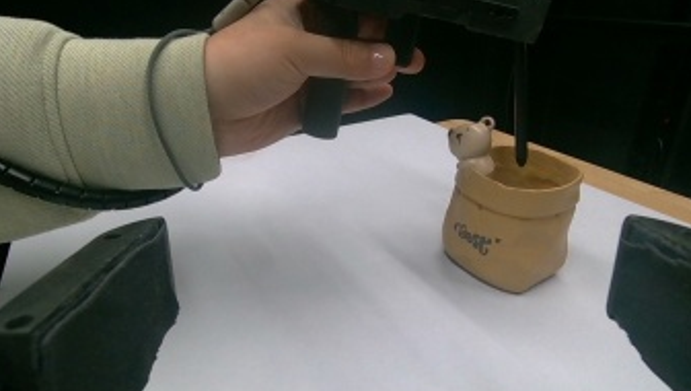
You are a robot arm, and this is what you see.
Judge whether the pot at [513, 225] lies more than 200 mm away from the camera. yes
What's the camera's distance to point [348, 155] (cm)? about 53.1 cm
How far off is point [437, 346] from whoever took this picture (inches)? about 9.9 in
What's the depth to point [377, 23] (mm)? about 269 mm
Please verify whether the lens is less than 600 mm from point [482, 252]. yes
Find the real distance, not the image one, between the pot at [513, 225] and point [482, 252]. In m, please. about 0.030 m
